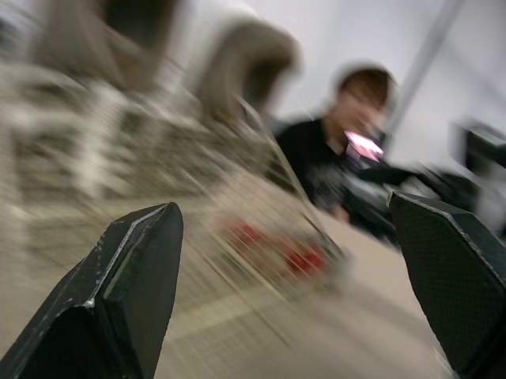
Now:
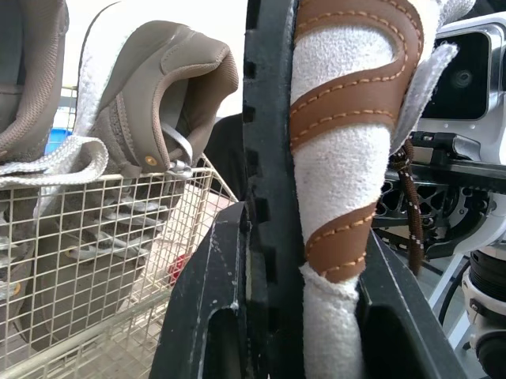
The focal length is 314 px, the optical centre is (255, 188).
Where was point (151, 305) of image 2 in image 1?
[207, 251]
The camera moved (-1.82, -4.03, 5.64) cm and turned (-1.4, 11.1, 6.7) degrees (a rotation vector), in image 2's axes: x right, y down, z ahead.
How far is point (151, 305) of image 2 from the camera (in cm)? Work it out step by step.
Match in image 1: (207, 251)
Lens distortion: small
Without the rotation = (207, 251) rotated by (1.4, -11.1, -6.7) degrees = (150, 255)
Parallax in y = 255 - 305 = -50 px
Pixels from centre = 255 - 188 = 67 px
Depth = (focal length * move down - pixels from centre * move ahead) / parallax = (314 * (-4.03) - 67 * 5.64) / (-50) = (-1265.42 - 377.88) / (-50) = -1643.3 / (-50) = 32.9 cm
